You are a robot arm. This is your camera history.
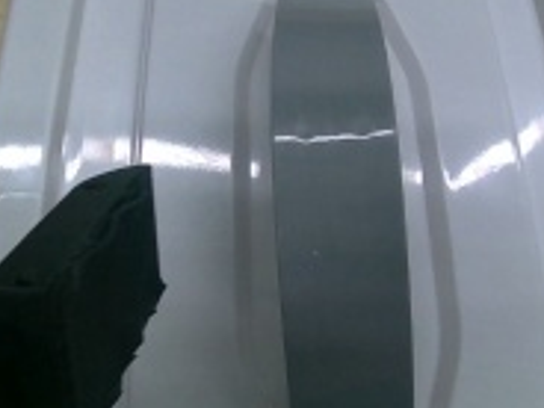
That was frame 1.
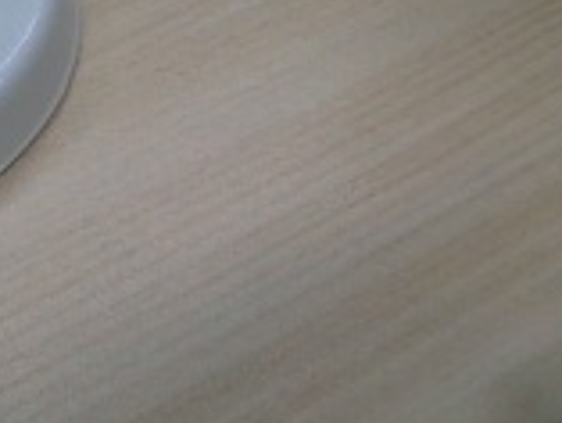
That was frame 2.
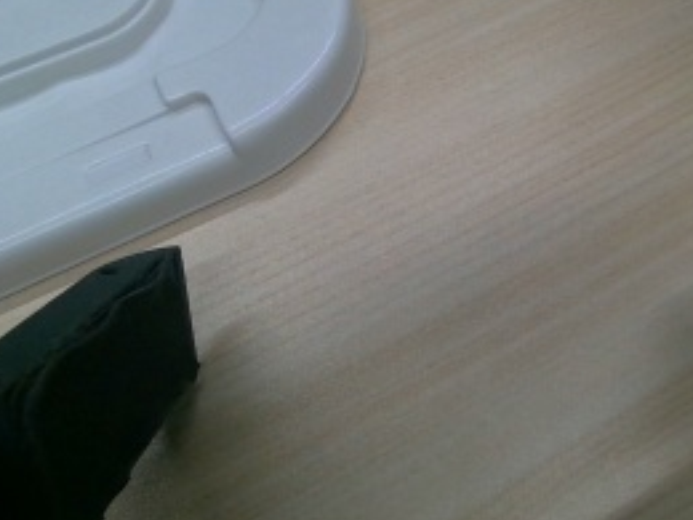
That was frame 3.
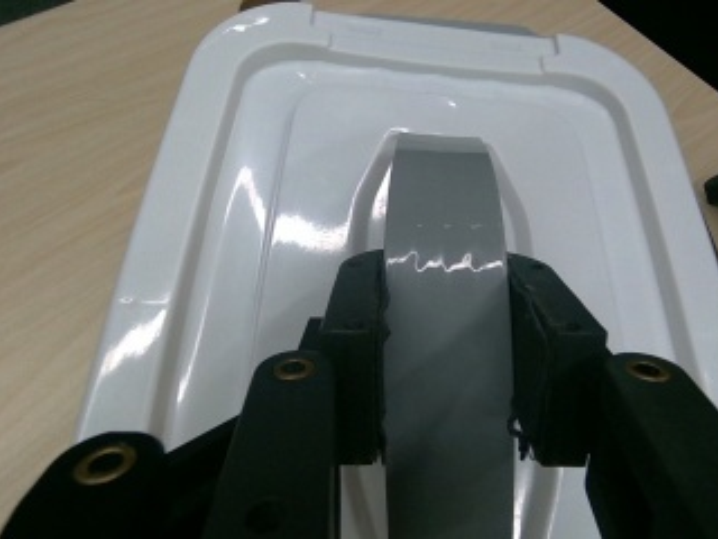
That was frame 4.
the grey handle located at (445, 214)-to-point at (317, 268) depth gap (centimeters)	5
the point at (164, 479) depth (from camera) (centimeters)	6
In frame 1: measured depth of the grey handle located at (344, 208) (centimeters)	12
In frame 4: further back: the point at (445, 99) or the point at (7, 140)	point at (7, 140)
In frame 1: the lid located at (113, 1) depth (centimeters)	19
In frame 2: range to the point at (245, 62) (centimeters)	14
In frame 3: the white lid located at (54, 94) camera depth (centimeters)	13
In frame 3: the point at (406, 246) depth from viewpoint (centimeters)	12
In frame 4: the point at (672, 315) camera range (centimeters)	14
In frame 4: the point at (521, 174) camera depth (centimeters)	17
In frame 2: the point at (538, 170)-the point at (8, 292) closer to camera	point at (8, 292)
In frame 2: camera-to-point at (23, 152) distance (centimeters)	12
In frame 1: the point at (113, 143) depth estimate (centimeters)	17
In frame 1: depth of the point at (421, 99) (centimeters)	18
